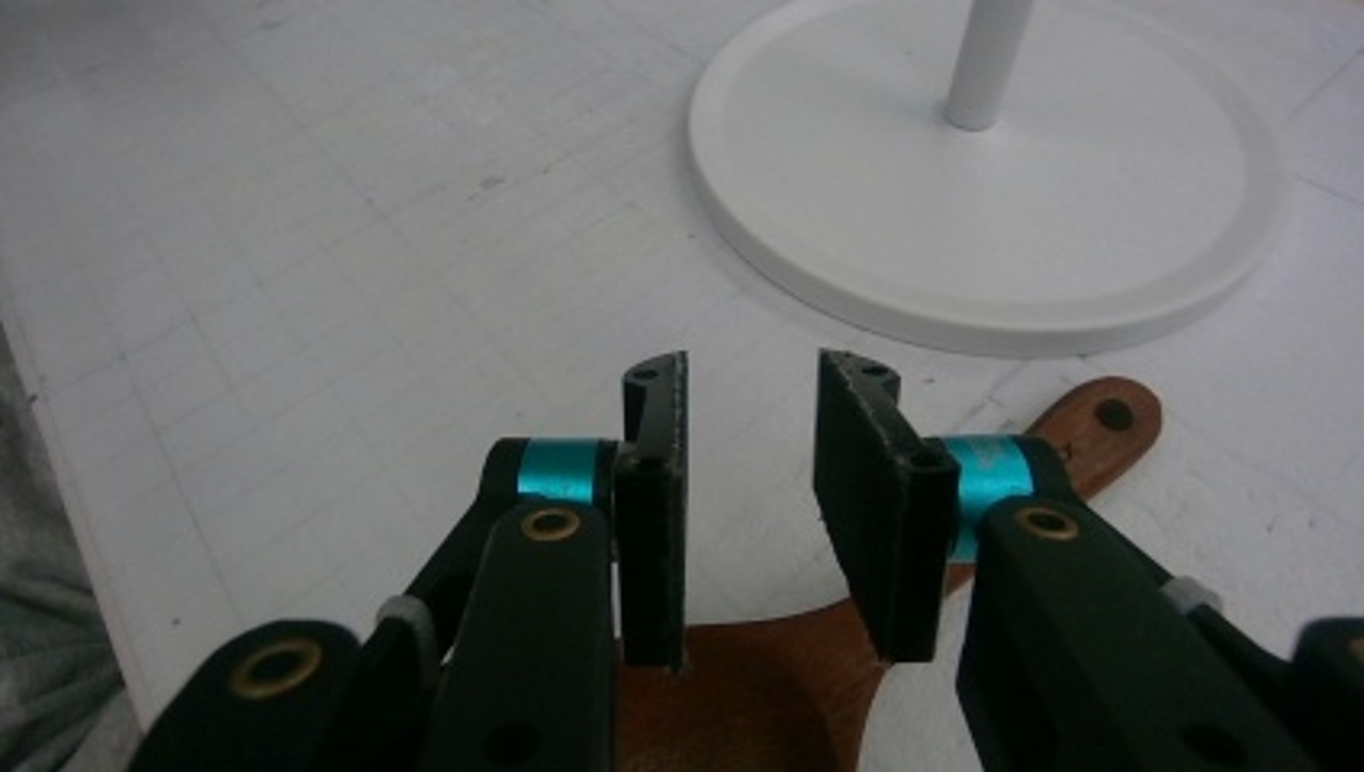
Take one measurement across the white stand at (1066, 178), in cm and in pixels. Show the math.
Physical span ≈ 19.1 cm
Edge pixels: (699, 178), (1285, 178)
Span in the image = 1285 - 699 = 586 px
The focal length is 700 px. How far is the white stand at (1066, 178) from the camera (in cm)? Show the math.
Depth = focal length × physical span / span in the image = 700 × 19.1 / 586 = 22.8 cm
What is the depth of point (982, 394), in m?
0.197
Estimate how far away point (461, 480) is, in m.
0.191
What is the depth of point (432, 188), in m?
0.264
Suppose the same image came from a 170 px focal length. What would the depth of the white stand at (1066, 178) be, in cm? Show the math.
Depth = focal length × physical span / span in the image = 170 × 19.1 / 586 = 5.5 cm
